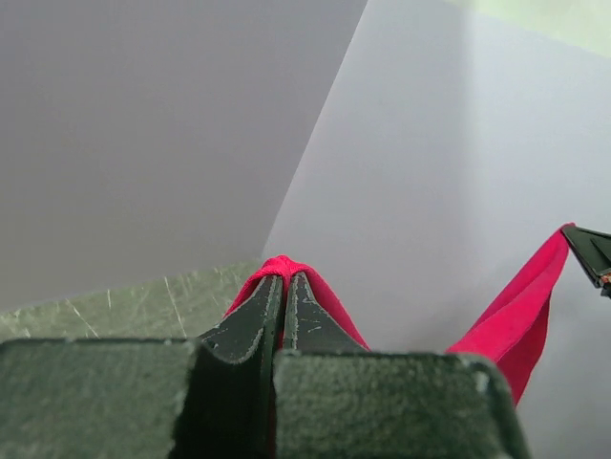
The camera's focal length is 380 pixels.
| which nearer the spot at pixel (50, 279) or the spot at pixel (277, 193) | spot at pixel (50, 279) |
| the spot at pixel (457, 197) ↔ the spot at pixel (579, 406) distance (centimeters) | 49.1 |
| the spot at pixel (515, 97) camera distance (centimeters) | 75.8 |
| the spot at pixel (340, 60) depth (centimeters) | 99.0 |
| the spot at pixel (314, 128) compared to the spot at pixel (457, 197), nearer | spot at pixel (457, 197) |
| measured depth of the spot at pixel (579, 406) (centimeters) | 75.0 |
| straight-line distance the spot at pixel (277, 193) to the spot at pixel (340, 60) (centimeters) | 41.1 |
